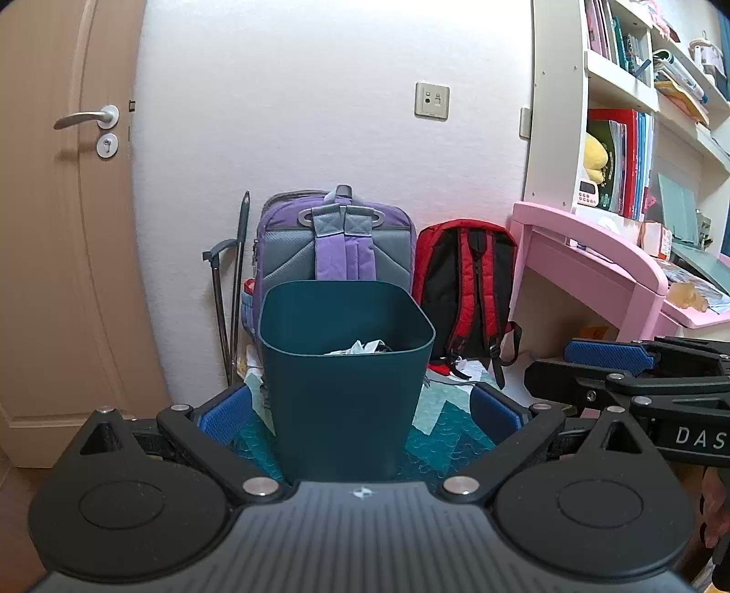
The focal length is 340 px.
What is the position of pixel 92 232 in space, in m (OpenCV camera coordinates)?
(-0.599, -0.156, 0.577)

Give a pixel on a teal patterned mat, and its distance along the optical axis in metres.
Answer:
(450, 434), 0.641 metres

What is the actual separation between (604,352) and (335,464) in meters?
0.416

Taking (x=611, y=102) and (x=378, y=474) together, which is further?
(x=611, y=102)

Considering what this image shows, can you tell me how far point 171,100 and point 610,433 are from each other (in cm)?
89.2

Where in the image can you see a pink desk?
[593,256]

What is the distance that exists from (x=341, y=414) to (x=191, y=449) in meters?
0.362

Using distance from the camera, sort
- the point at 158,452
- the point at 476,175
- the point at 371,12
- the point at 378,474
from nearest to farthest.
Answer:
the point at 158,452 < the point at 378,474 < the point at 371,12 < the point at 476,175

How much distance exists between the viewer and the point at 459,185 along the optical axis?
0.804 meters

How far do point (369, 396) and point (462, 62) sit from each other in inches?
31.28

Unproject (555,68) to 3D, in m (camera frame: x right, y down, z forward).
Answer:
(0.479, -0.577, 0.590)

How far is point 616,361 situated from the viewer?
0.501ft

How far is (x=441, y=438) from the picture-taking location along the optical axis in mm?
634

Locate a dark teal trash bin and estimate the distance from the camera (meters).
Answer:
(345,374), 0.381 meters

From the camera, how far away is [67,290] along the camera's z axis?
23.28 inches

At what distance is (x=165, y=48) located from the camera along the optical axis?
532mm

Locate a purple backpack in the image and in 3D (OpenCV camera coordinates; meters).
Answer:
[336,237], at (-0.043, -0.113, 0.591)

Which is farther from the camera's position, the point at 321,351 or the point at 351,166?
the point at 351,166

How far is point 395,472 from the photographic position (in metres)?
0.529

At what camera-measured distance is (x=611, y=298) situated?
0.530 m

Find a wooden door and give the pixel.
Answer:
[69,205]

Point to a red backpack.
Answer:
(468,283)

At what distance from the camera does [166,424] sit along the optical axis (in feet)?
0.263
